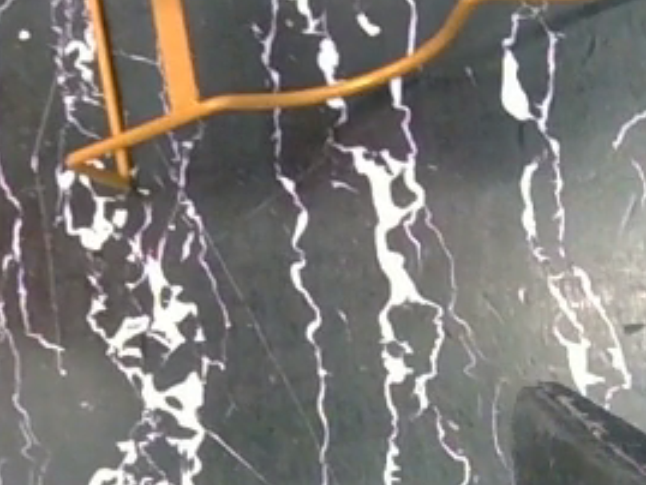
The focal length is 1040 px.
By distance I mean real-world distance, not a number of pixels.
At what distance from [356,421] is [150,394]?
9.0cm

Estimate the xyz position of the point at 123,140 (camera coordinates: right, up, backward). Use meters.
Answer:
(-0.074, 0.038, -0.385)

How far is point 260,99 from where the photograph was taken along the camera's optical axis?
1.253ft

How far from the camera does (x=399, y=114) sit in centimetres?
39.7

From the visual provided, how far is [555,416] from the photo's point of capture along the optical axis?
0.426ft

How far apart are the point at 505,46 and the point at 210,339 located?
0.158 m

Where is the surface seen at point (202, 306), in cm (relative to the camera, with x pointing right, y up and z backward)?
(-4.9, -2.6, -41.6)

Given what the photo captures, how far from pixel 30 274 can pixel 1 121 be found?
0.243 feet

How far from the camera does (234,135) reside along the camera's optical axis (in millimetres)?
423

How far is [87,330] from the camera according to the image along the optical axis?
0.436 meters

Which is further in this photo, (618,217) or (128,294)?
(128,294)

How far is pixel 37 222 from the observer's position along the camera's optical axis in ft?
1.487

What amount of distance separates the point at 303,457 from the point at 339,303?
5.9 cm

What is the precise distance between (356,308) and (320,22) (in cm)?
11.4

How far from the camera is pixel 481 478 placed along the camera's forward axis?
36.5 centimetres

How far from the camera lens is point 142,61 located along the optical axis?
0.445m

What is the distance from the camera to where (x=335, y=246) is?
398mm

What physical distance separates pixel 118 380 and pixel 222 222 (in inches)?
3.10

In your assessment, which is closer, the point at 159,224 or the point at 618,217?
the point at 618,217

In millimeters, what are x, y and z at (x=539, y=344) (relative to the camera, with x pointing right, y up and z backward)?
(74, -36, -364)
